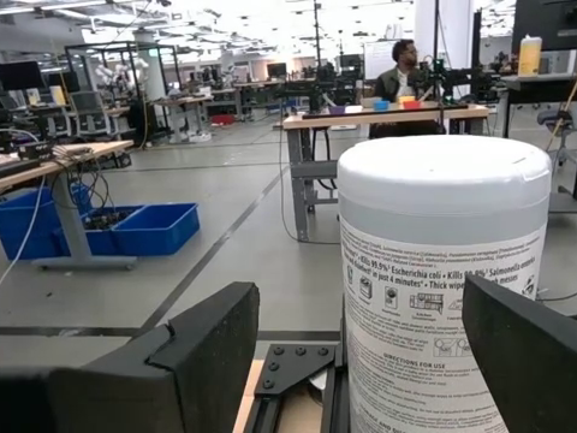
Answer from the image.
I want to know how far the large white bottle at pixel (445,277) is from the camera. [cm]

16.6 cm.

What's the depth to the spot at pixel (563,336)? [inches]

2.6 in.

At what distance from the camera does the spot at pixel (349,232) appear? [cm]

19.5 cm.

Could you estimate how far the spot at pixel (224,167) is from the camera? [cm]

436.9 cm.

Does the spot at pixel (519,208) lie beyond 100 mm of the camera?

Yes.

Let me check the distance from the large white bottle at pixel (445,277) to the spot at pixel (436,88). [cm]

241.0 cm.

